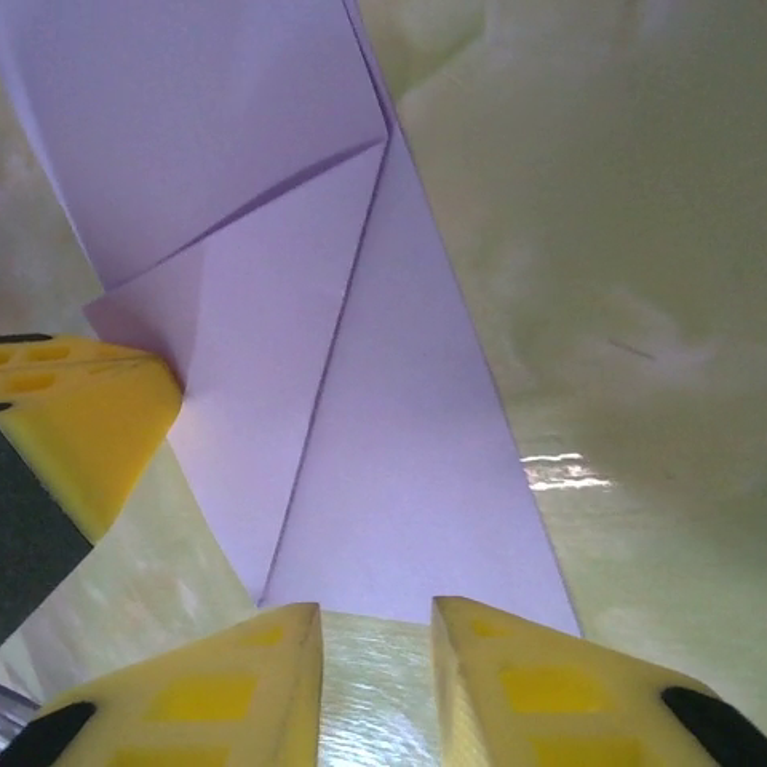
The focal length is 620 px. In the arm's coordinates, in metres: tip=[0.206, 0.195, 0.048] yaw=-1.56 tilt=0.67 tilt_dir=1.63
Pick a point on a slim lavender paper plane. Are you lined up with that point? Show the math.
Slim lavender paper plane: at (385, 502)
Going straight down, the gripper lands at: (491, 506)
Offset right in the image ≈ -0.025 m
Offset up in the image ≈ -0.010 m
Image right, in the arm's axes = (cos(yaw), sin(yaw)) = (cos(-1.56), sin(-1.56)) = (0.011, -1.000)
Image up, in the arm's axes = (-sin(yaw), cos(yaw)) = (1.000, 0.011)
Move = offset right * image right + offset up * image up = -0.025 * (0.011, -1.000) + (-0.010) * (1.000, 0.011) = (-0.010, 0.025) m
New position = tip + move = (0.206, 0.195) + (-0.010, 0.025) = (0.196, 0.220) m
Distance to move = sqrt((-0.010)^2 + 0.025^2) = 0.027 m
Lined up (within 0.02 m)? 0.027 >= 0.02, so no
